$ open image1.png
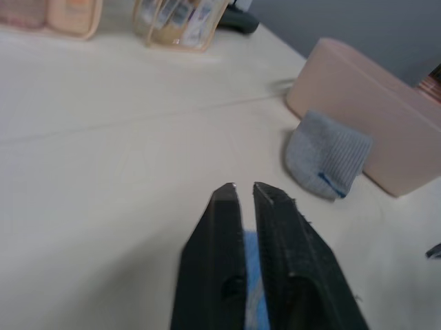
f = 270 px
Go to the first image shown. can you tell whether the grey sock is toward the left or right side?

right

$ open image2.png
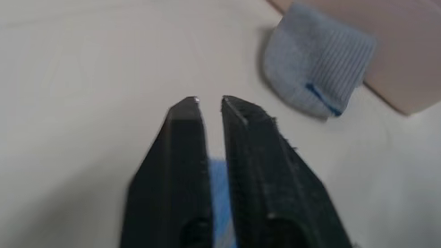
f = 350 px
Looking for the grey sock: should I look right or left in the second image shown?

right

